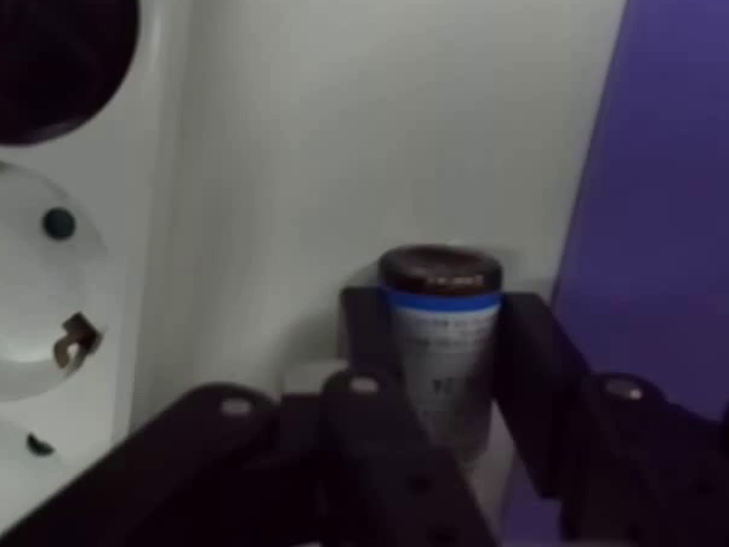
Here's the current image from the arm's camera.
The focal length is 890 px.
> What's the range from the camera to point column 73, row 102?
The range from the camera to point column 73, row 102 is 125 millimetres.
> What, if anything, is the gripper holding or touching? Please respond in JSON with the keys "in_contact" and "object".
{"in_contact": true, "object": "small cylindrical container with a dark top, a blue band and a pale printed label"}
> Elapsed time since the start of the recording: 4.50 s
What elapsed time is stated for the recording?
4.50 s
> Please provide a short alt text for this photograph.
A dark robotic gripper closes around a small labelled container near a purple surface.
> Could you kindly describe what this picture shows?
The picture shows the dark jaws of a gripper around a small cylindrical container with a dark top, a blue band and a pale printed label, with a white surface behind it, a purple surface to the right and round white recesses to the left.
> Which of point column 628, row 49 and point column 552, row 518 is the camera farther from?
Of the pair point column 628, row 49 and point column 552, row 518, the one farther out is point column 552, row 518.
